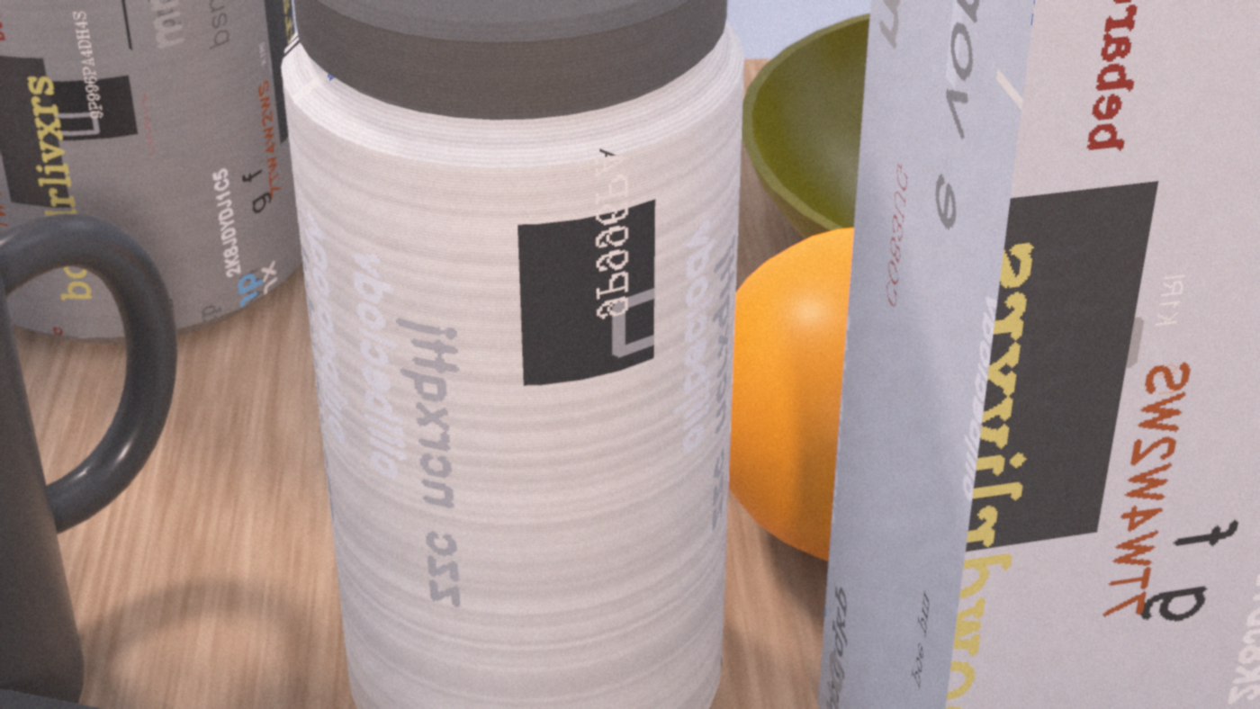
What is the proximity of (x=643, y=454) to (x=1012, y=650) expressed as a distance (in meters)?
0.064

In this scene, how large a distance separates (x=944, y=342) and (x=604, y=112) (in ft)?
0.190

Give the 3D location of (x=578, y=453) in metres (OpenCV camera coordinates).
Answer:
(-0.008, 0.015, 0.309)

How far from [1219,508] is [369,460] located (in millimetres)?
131

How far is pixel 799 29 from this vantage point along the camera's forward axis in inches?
106.84

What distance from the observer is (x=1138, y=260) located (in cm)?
26.0

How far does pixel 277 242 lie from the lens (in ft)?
1.575

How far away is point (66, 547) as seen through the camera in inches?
16.34

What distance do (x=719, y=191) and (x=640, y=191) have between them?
20 millimetres

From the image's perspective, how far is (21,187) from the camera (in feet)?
1.463

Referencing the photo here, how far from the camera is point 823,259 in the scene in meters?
0.388

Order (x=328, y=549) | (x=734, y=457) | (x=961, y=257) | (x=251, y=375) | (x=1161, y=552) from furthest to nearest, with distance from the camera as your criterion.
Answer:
(x=251, y=375) > (x=328, y=549) > (x=734, y=457) > (x=1161, y=552) > (x=961, y=257)

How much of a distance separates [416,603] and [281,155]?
0.173 meters

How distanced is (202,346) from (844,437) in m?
0.196

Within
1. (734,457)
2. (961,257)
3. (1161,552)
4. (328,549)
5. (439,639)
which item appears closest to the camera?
(961,257)

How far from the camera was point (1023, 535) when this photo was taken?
28.4 centimetres

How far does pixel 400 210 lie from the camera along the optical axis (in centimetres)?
28.7

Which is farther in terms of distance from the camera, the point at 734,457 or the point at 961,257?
the point at 734,457

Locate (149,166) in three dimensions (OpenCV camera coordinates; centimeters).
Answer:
(-10.7, -4.2, 44.5)

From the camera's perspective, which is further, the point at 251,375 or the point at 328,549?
the point at 251,375

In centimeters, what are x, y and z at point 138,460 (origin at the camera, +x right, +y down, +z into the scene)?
(-9.7, 2.1, 39.4)

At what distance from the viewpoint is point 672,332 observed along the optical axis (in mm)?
307

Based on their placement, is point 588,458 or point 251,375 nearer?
point 588,458
